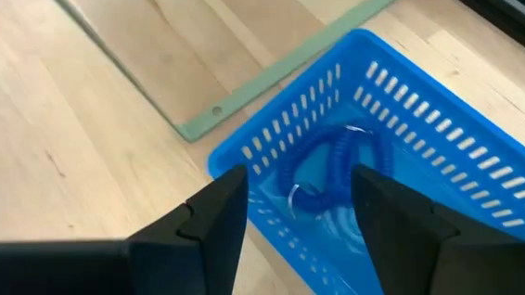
remaining TCP advance to the blue coil at [337, 170]?
Approx. 73 millimetres
Suppose you drive the end effector forward by 30 millimetres. Would you still come up short of the blue basket at [416, 137]?
Yes
how far left-right is the blue basket at [416, 137] relative to the hand
75 millimetres right
left or right of the gripper, the blue coil at [337, 170]?
Right
